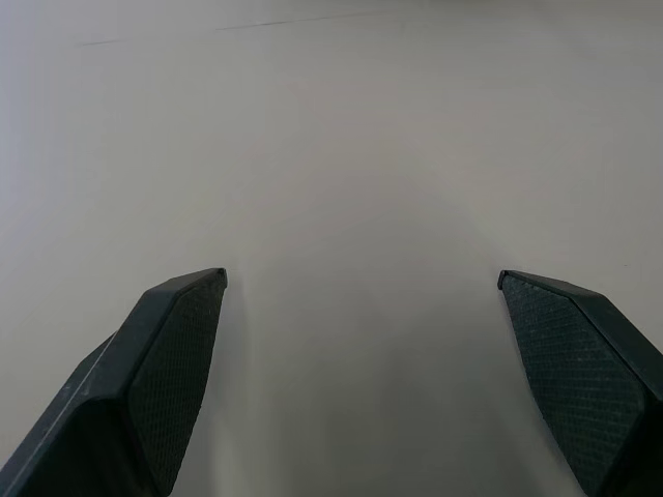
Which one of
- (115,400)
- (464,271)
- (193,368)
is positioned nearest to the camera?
(115,400)

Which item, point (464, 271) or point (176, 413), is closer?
point (176, 413)

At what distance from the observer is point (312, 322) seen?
103 millimetres

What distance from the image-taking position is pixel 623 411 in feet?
0.197

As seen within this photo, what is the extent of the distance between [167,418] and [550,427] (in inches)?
2.74

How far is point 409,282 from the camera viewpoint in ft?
0.357

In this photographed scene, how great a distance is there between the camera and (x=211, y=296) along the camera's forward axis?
0.288 feet

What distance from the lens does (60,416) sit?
0.054 m

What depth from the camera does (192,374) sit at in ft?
0.254

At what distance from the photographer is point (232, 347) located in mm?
99

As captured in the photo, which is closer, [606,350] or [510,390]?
[606,350]

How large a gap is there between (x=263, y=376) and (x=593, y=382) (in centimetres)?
6.6

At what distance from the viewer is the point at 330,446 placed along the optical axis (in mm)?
88

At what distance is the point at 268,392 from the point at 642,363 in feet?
0.234

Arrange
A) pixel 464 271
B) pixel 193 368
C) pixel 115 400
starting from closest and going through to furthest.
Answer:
pixel 115 400, pixel 193 368, pixel 464 271

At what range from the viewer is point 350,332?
101 millimetres

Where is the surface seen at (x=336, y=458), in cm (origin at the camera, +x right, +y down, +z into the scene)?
(0.1, 4.5, 8.7)

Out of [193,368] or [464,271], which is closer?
[193,368]

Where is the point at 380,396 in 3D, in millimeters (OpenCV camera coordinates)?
(11, 34, 93)

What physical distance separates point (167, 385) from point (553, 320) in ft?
0.237

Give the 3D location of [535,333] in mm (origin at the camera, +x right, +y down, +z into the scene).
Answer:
(43, 18, 85)

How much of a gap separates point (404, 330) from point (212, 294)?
0.154ft
